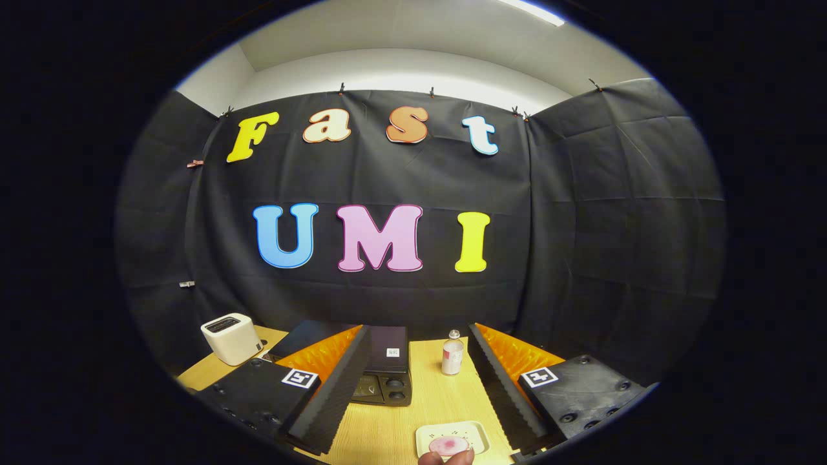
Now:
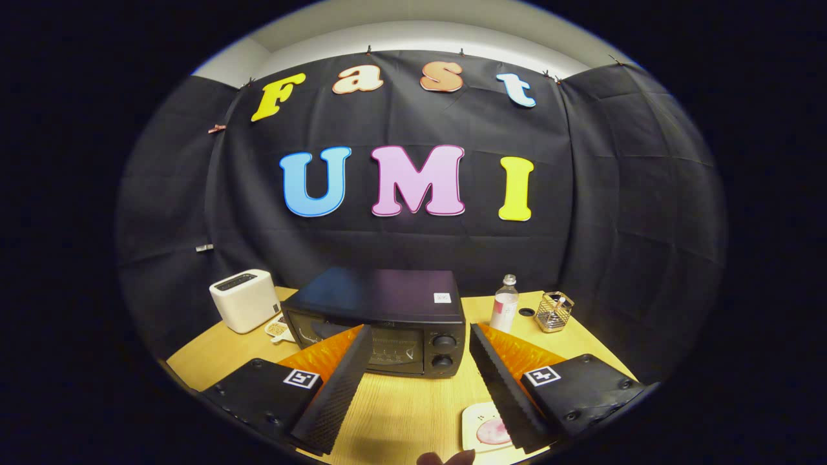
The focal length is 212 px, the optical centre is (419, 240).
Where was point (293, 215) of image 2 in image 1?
[267, 265]
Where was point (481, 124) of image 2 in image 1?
[440, 179]
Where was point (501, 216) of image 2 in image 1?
[457, 269]
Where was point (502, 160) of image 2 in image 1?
[460, 216]
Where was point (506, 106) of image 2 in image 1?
[468, 156]
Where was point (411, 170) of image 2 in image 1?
[373, 230]
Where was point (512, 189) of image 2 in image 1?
[468, 243]
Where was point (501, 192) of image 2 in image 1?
[457, 246]
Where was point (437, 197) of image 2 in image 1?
[396, 256]
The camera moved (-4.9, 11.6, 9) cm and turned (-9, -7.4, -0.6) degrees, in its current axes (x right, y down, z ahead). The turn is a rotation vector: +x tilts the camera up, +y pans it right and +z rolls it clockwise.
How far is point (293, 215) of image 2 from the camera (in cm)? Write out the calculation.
Match in image 1: (267, 265)
Lens distortion: too large to triangulate
Depth by eye ≈ 79.3 cm
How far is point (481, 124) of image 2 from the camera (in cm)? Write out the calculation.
Match in image 1: (440, 179)
Lens distortion: too large to triangulate
Depth by eye ≈ 75.7 cm
